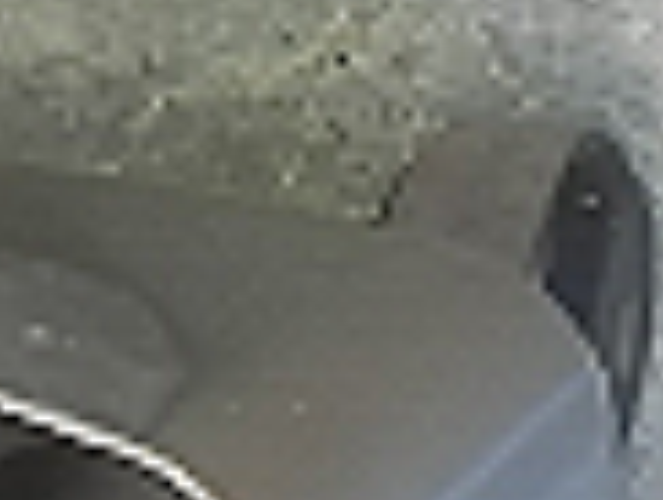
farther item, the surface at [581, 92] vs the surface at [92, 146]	The surface at [92, 146]
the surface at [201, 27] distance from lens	471 mm
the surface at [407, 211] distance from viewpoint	309 mm
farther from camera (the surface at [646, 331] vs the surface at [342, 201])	The surface at [342, 201]
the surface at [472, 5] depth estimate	403 mm
